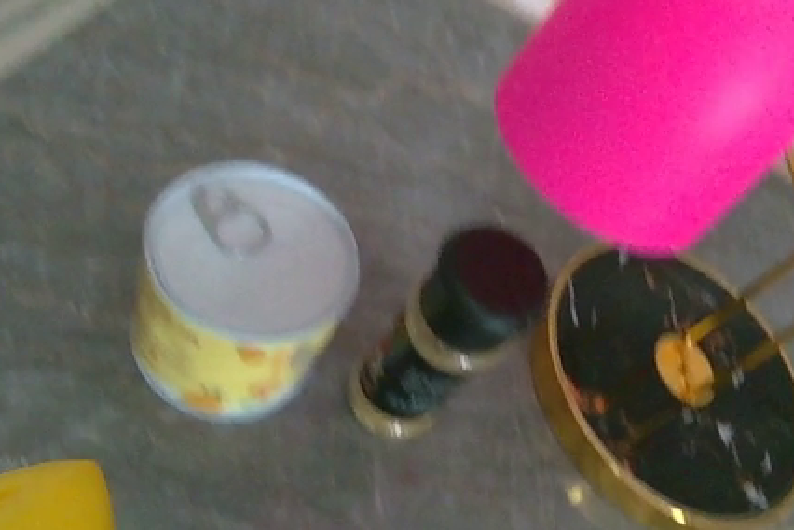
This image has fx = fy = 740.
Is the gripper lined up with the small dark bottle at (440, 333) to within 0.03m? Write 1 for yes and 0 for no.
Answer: 0
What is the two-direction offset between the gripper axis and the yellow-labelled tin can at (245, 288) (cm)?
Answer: Move the gripper 7.6cm left and 5.7cm down.
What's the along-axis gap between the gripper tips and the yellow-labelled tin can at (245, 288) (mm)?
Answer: About 145mm.
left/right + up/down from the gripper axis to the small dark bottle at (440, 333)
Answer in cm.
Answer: Move 0.9cm left and 6.8cm down.
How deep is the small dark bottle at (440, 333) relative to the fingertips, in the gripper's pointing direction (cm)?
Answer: It's 13.6cm.
